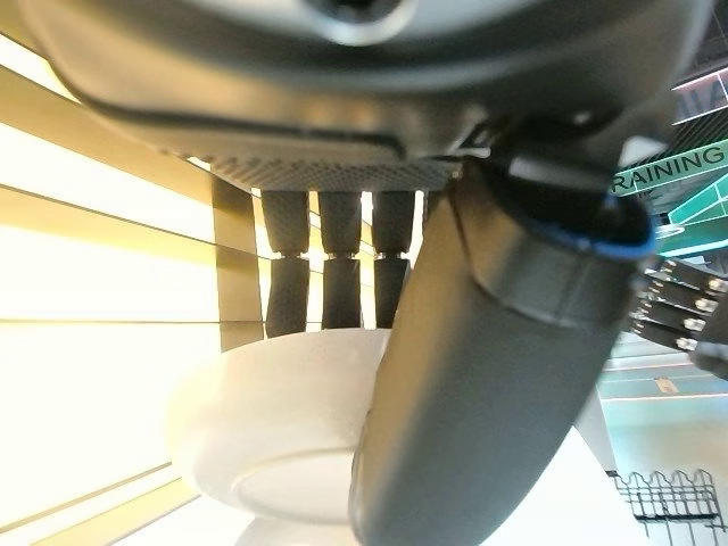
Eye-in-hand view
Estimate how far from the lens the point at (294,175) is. 8 centimetres
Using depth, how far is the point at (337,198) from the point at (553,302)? 9 centimetres
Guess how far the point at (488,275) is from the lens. 5 centimetres
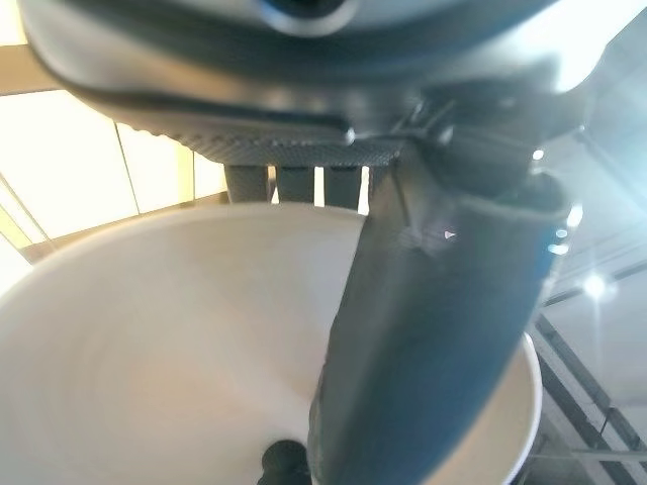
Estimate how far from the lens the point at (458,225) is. 5 centimetres
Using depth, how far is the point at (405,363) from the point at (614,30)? 6 centimetres
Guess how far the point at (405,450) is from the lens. 7 centimetres
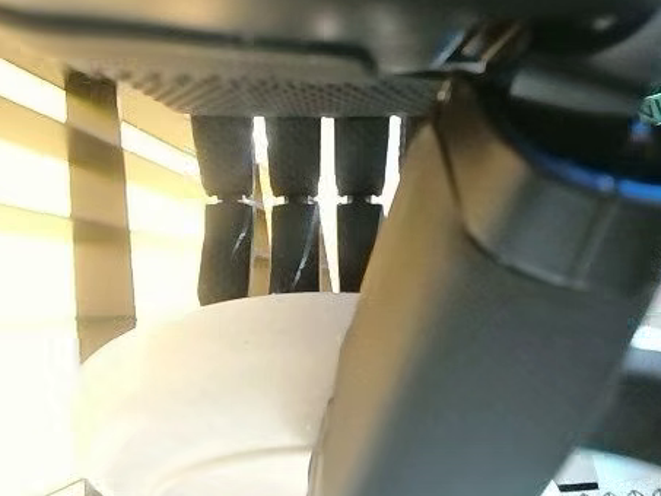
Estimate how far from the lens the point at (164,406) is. 10 centimetres
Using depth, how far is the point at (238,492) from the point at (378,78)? 11 centimetres
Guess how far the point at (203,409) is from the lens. 9 centimetres
